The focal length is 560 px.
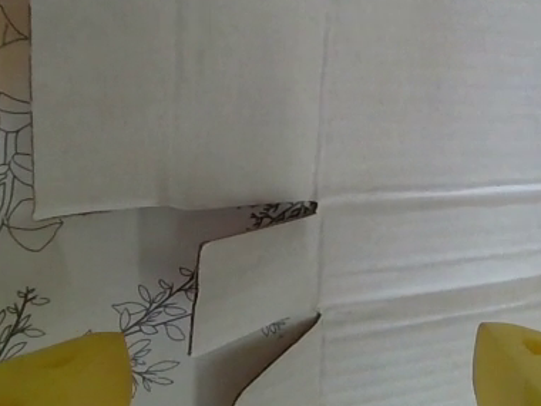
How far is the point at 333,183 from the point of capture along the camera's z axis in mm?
124

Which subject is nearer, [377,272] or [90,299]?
[90,299]

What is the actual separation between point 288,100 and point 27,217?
55mm

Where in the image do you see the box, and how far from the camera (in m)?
(513, 50), 0.134 m

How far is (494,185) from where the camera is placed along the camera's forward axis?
14.2cm

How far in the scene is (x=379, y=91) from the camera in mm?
122

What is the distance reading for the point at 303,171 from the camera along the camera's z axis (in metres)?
0.120

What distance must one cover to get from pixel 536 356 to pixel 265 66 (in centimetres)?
7.0

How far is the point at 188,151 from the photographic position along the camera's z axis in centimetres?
10.9

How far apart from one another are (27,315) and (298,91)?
68mm

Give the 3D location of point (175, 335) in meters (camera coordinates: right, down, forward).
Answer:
(-0.020, 0.027, 0.119)

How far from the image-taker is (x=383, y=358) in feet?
0.467

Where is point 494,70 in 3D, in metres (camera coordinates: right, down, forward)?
(0.056, -0.033, 0.133)

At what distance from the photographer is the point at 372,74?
4.74 inches

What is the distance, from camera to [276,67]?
0.366ft

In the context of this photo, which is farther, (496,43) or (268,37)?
(496,43)

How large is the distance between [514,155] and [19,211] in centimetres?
11.7
